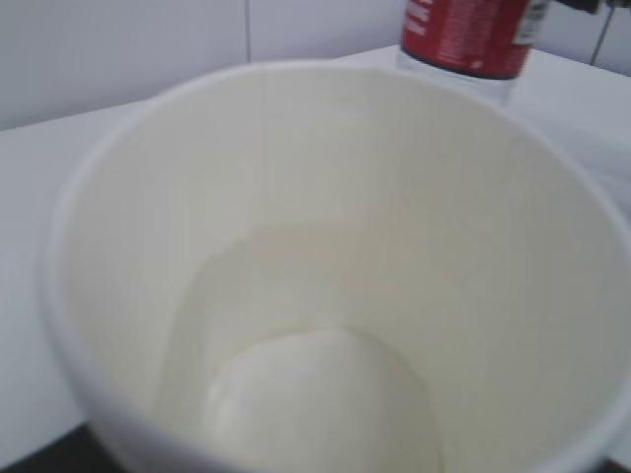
camera range to the surface at (566, 89) (metres)	0.540
range the surface at (48, 191) to the surface at (17, 146) (metres)	0.064
less depth (the surface at (228, 38) vs the surface at (390, 41))	surface at (228, 38)
nearer item, the surface at (17, 401) vs the surface at (48, 191)	surface at (17, 401)
direct distance the surface at (228, 38)–the surface at (197, 56) (metres)	0.036
which nearer the surface at (197, 56) vs the surface at (17, 146)	surface at (17, 146)
